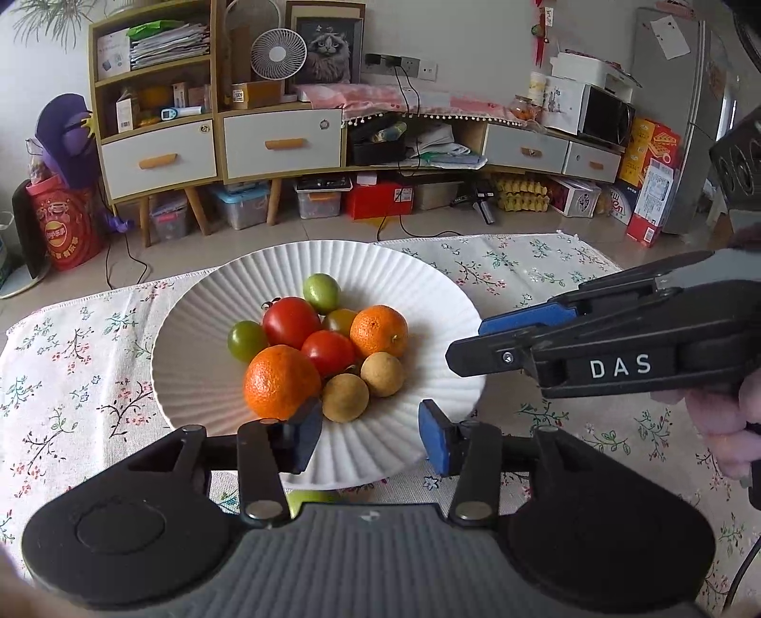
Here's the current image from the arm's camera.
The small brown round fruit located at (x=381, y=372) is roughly 22 mm across.
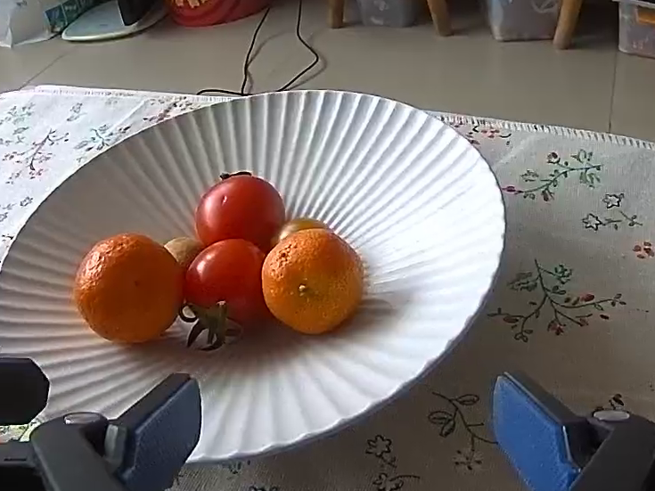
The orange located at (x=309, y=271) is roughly 36 mm across.
